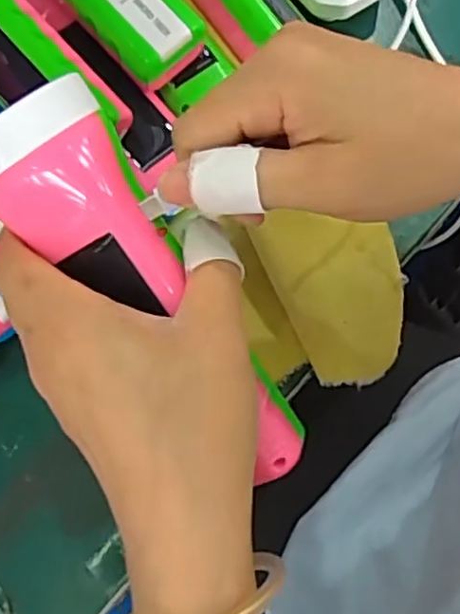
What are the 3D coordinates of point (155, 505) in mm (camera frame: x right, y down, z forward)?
(-23, 59, 206)

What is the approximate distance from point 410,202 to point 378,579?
286mm

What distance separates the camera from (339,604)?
0.421m

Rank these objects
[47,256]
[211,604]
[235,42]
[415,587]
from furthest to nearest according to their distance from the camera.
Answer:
[415,587] → [235,42] → [47,256] → [211,604]

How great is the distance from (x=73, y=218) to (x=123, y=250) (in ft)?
0.065

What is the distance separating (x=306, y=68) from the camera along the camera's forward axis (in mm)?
207

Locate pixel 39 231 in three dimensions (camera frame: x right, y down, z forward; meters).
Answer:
(-0.065, -0.026, 0.228)

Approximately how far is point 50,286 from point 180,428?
6.4 cm

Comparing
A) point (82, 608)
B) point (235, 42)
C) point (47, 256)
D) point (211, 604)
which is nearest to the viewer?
point (211, 604)

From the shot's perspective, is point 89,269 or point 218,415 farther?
point 89,269

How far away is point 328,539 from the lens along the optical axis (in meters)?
0.443

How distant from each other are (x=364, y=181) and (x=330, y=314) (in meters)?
0.124

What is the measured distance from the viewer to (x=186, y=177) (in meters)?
0.225

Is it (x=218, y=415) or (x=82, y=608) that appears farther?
(x=82, y=608)

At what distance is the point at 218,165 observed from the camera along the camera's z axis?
0.715 ft

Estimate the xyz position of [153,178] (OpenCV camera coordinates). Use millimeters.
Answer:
(-39, -64, 339)

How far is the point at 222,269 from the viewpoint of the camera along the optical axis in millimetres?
231

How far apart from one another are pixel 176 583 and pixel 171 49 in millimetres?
233

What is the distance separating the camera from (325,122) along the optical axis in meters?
0.208

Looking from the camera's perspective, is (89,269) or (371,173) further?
(89,269)

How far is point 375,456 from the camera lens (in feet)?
1.504

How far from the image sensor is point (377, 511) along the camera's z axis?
44.7 cm
